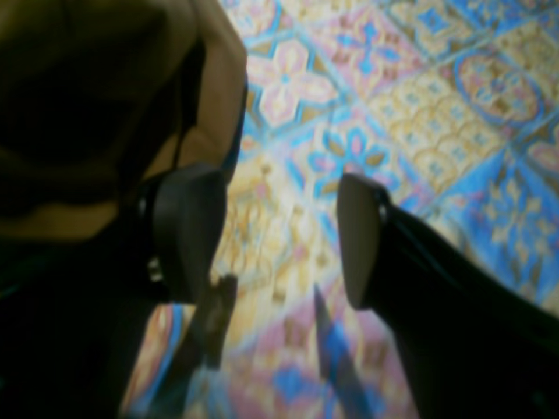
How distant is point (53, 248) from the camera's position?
0.466ft

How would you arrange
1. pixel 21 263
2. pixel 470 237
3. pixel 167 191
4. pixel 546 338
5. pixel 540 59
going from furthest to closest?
pixel 540 59 → pixel 470 237 → pixel 21 263 → pixel 167 191 → pixel 546 338

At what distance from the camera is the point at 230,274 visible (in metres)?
0.168

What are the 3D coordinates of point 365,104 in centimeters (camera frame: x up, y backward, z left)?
(7.7, -23.8, -6.3)

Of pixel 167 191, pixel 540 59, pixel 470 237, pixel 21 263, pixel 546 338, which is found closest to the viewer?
pixel 546 338

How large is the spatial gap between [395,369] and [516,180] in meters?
0.171

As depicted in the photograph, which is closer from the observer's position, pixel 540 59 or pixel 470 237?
pixel 470 237

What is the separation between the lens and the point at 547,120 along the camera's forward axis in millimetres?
275

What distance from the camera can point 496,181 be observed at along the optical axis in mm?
234

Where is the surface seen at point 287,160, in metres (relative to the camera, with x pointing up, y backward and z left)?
(0.031, -0.204, -0.005)

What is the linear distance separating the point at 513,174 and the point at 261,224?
0.641 ft

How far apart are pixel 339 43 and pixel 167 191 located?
9.25 inches

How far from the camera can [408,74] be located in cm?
26.0

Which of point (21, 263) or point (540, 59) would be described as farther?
point (540, 59)

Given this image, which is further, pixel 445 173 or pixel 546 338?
pixel 445 173

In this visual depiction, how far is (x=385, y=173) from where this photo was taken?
216 mm

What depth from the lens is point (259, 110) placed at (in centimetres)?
21.5

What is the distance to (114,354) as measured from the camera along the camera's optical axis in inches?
2.82

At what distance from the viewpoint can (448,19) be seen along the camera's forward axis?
0.303 metres

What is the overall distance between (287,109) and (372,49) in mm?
104

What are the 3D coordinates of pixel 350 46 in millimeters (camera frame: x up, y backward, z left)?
(132, -260, -57)

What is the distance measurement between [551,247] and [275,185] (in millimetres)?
194

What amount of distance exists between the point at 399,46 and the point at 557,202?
6.71 inches
